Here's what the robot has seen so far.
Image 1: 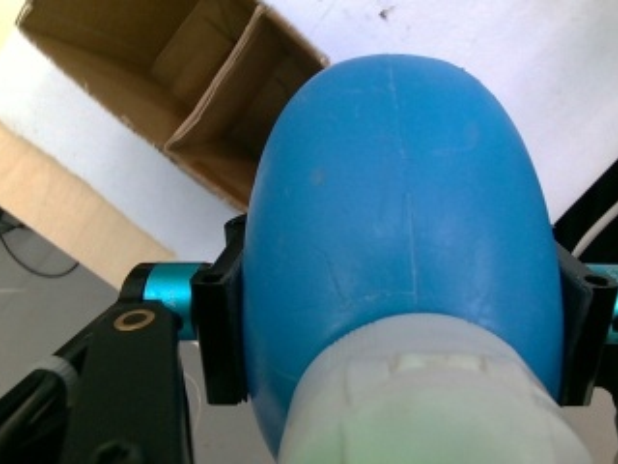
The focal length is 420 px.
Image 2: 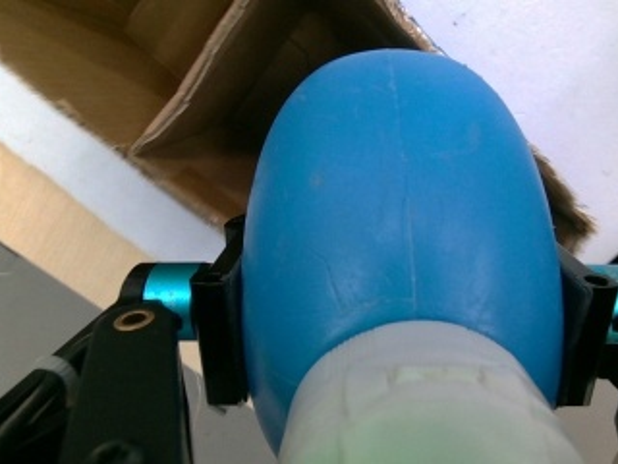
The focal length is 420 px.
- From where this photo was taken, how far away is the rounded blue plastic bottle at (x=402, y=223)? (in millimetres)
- 73 mm
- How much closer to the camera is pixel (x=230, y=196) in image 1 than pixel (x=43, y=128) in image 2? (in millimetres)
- 81 mm
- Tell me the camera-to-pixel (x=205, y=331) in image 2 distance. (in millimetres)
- 85 mm
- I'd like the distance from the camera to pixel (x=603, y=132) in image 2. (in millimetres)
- 288 mm
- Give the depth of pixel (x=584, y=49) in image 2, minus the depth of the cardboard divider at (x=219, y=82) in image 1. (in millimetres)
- 37 mm
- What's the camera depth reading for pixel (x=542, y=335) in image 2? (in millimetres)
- 73 mm
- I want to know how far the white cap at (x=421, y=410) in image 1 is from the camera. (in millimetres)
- 50 mm
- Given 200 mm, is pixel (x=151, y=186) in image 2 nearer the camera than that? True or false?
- False
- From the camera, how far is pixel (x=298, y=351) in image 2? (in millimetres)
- 72 mm
